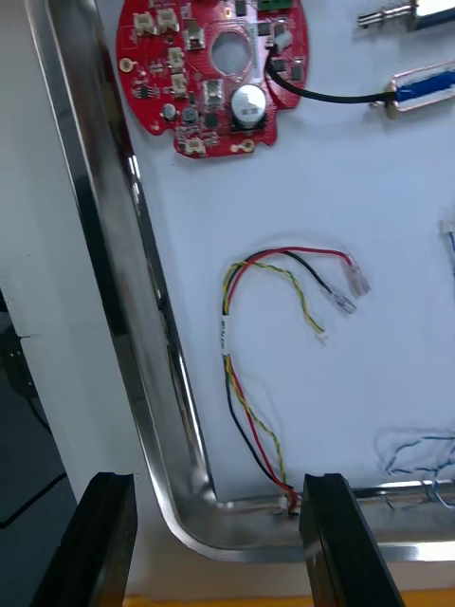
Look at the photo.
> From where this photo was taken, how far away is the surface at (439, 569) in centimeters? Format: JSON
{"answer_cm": 23.6}
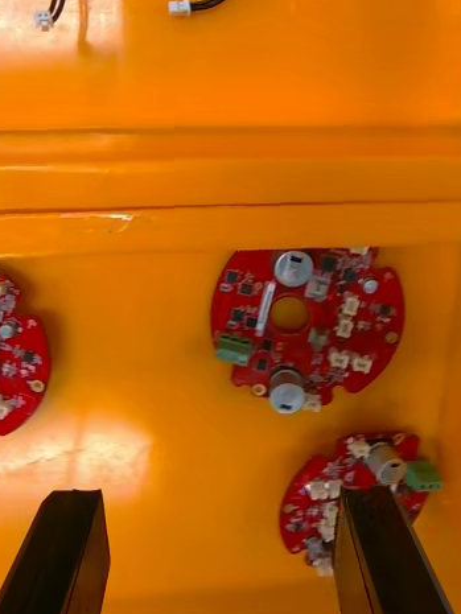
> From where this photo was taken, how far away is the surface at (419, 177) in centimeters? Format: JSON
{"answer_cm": 17.0}
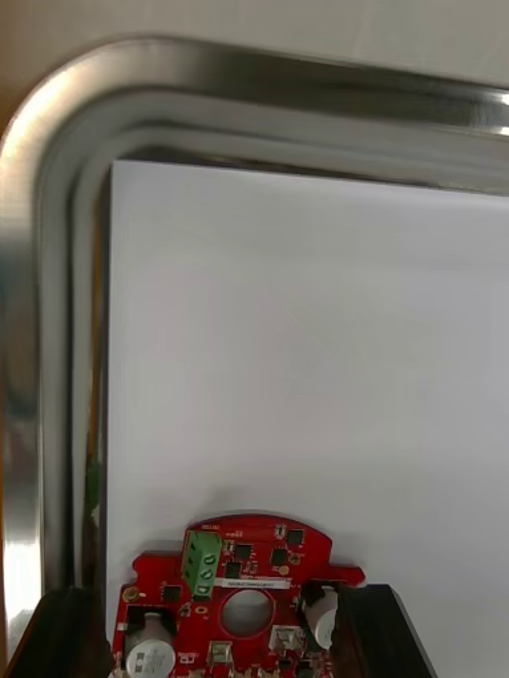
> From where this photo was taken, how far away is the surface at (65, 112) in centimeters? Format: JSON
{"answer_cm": 11.2}
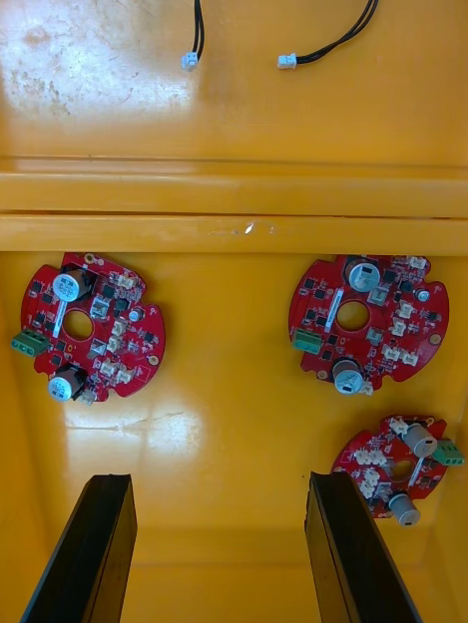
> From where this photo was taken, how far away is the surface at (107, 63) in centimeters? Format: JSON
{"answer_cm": 19.0}
